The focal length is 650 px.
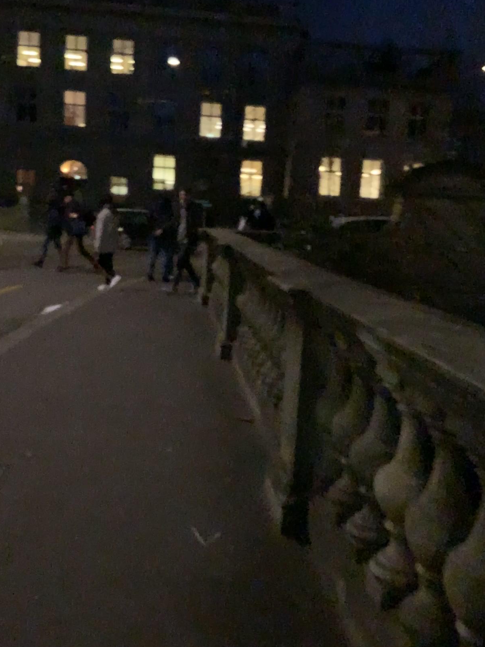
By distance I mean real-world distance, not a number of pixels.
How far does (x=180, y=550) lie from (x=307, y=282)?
1.19m

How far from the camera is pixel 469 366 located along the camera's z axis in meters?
1.29

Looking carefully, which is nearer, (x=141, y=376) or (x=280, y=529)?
(x=280, y=529)

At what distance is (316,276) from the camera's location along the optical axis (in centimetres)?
285

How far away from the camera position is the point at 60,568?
2.36m

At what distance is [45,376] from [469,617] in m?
3.93

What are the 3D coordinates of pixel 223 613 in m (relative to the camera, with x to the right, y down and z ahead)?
(-0.07, 0.97, 2.16)

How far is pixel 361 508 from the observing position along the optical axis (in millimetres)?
2389

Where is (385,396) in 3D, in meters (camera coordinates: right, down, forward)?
(0.47, 0.24, 2.15)

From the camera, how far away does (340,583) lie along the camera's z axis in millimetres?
2253

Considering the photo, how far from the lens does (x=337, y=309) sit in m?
2.24

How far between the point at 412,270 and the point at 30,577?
187 centimetres

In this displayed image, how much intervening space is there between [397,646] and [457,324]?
35.6 inches

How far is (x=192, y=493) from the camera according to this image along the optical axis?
120 inches

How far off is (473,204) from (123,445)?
7.56ft

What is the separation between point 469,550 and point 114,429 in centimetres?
268

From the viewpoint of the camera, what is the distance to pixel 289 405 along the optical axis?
324 cm

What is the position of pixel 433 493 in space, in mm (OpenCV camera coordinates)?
(530, 470, 1808)

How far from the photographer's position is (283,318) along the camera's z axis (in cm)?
385
